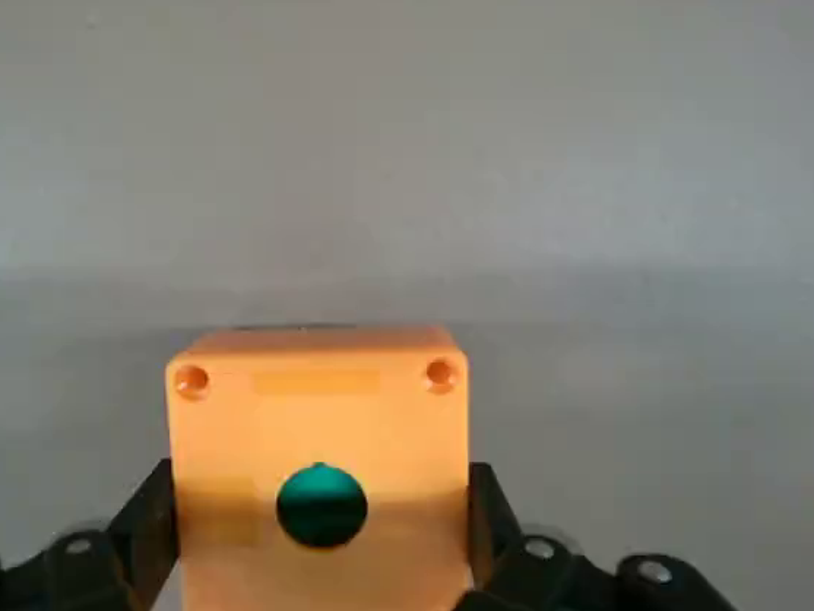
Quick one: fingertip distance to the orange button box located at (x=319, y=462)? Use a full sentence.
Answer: From the fingertips, the distance to the orange button box located at (x=319, y=462) comes to 0.025 m.
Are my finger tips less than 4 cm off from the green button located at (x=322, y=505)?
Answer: yes
